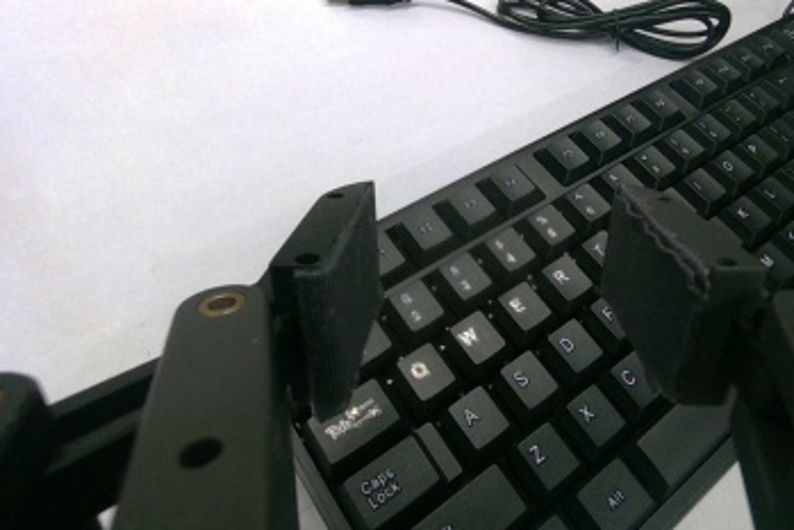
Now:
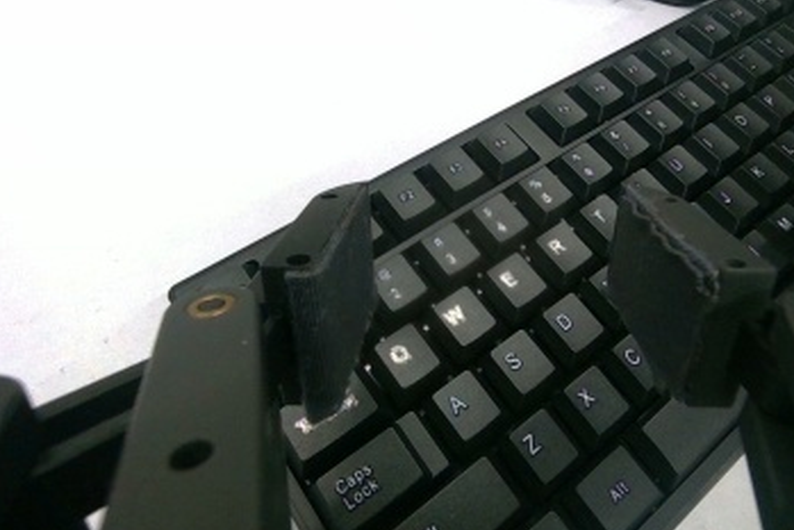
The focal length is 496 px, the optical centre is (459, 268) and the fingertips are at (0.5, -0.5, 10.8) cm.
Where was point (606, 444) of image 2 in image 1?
[604, 456]
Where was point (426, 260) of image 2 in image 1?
[443, 286]
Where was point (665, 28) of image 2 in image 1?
[660, 81]
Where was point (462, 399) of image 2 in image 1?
[475, 412]
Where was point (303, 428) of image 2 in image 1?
[332, 435]
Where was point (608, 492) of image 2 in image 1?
[606, 499]
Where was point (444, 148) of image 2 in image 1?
[460, 186]
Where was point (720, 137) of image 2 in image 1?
[708, 181]
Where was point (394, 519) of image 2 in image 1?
[414, 519]
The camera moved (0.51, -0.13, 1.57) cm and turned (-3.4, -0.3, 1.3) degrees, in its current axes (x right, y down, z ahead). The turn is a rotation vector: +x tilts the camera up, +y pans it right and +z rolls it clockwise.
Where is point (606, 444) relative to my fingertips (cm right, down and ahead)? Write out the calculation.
In image 1: (604, 456)
Lens distortion: small
Without the rotation = (604, 456) rotated by (3.4, 0.3, -1.3) degrees = (608, 420)
Disparity in y = 420 − 444 = -24 px
Pixels from centre = 420 − 268 = 152 px
Depth = (focal length × move down − pixels from centre × move ahead) ÷ disparity = (496 × (-0.13) − 152 × 1.57) ÷ (-24) = (-64.48 − 238.64) ÷ (-24) = -303.12 ÷ (-24) = 12.6 cm
Right of the camera = (x − centre x) × depth ÷ focal length = (606 − 459) × 12.6 ÷ 496 = 3.7 cm
Down from the camera = (y − centre y) × depth ÷ focal length = (444 − 268) × 12.6 ÷ 496 = 4.5 cm
From the fingertips = (right, down, depth) − fingertips = (3.7, 4.5, 12.6) − (0.5, -0.5, 10.8) = (3.2, 5.0, 1.8) cm
Would the fingertips close on that exact spot? no
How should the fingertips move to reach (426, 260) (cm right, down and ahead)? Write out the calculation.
In image 1: (443, 286)
Lens distortion: small
Without the rotation = (443, 286) rotated by (3.4, 0.3, -1.3) degrees = (446, 257)
Disparity in x = 446 − 426 = 20 px
Pixels from centre = 446 − 459 = -13 px
Depth = (focal length × move right − pixels from centre × move ahead) ÷ disparity = (496 × 0.51 − (-13) × 1.57) ÷ 20 = (252.96 − (-20.41)) ÷ 20 = 273.37 ÷ 20 = 13.7 cm
Right of the camera = (x − centre x) × depth ÷ focal length = (426 − 459) × 13.7 ÷ 496 = -0.9 cm
Down from the camera = (y − centre y) × depth ÷ focal length = (260 − 268) × 13.7 ÷ 496 = -0.2 cm
From the fingertips = (right, down, depth) − fingertips = (-0.9, -0.2, 13.7) − (0.5, -0.5, 10.8) = (-1.4, 0.3, 2.9) cm
Would the fingertips close on that exact spot? no
